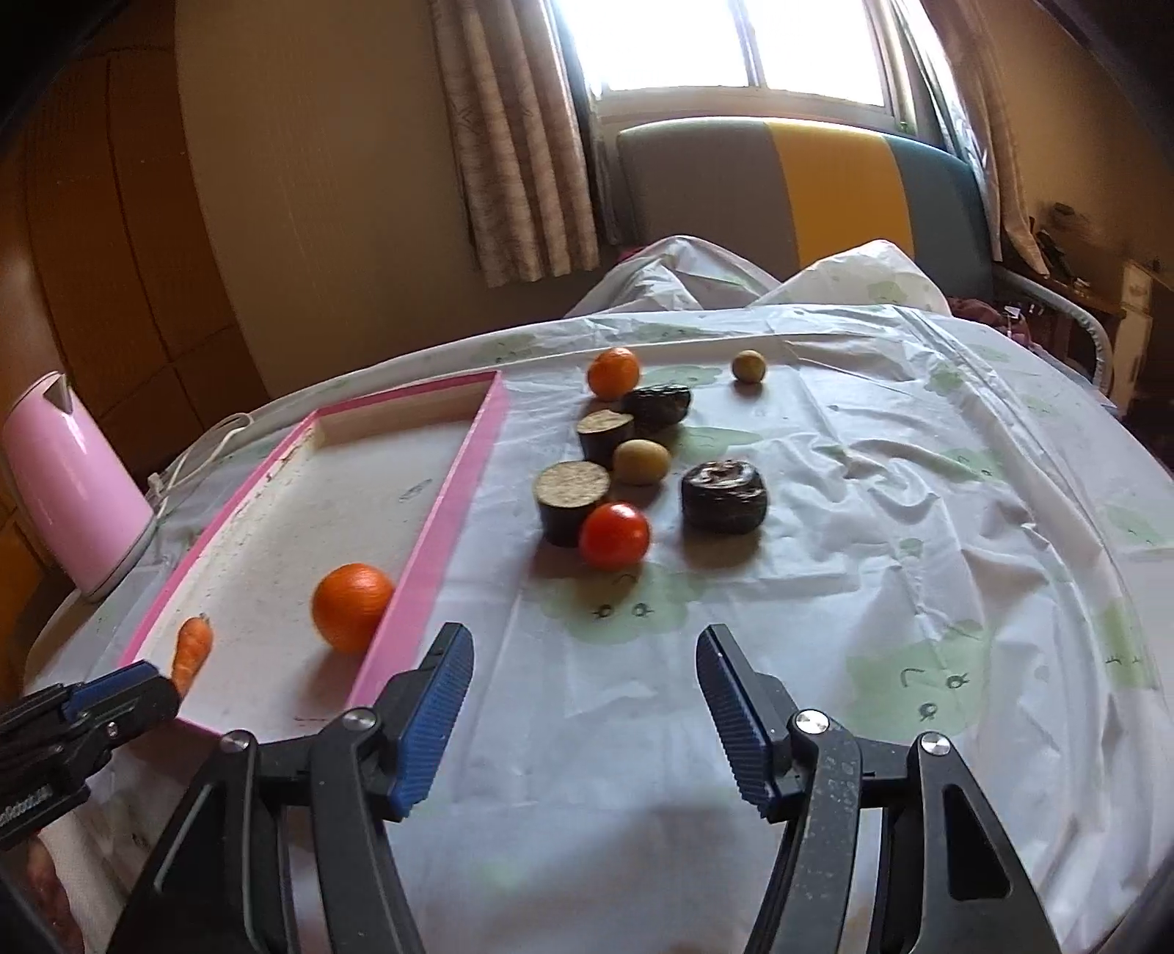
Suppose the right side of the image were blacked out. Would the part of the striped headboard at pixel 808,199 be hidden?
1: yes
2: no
1
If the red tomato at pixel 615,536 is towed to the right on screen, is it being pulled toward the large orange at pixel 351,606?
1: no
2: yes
1
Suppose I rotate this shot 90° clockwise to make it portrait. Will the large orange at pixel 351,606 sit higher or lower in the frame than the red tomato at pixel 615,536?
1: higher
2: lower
1
